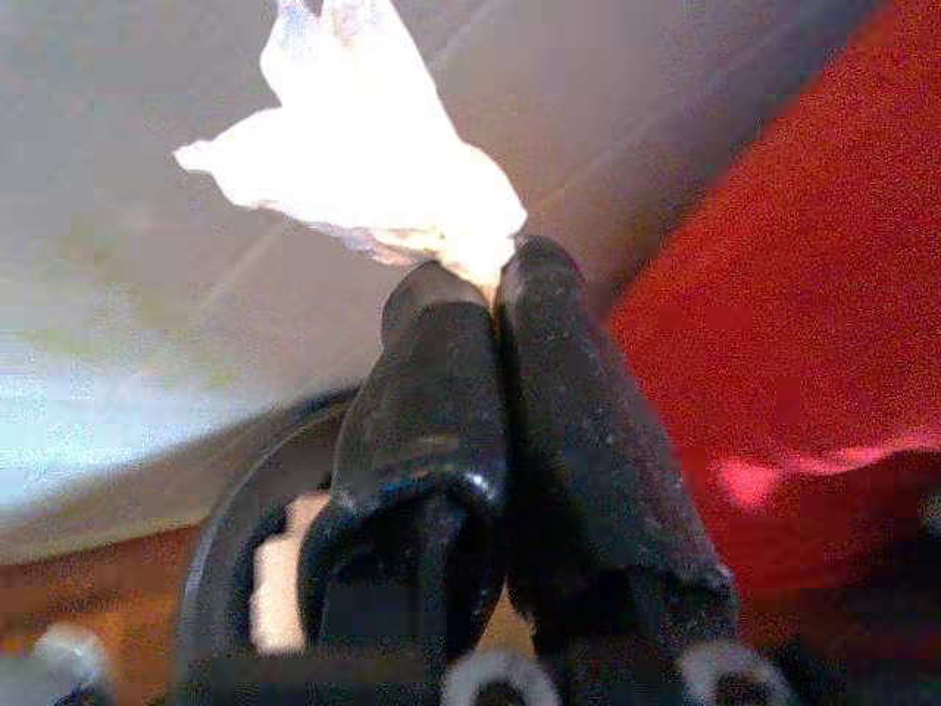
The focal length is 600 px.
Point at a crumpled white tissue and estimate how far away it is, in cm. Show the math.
Pixel: (362, 155)
Opposite edges: (331, 235), (410, 35)
Apparent size = √((410 - 331)² + (235 - 35)²) = 215 px
Physical size ≈ 3.4 cm
Depth = focal length × physical size / apparent size = 600 × 3.4 / 215 = 9.5 cm
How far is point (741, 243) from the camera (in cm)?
20.7
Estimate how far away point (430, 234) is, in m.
0.087
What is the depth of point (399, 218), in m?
0.086
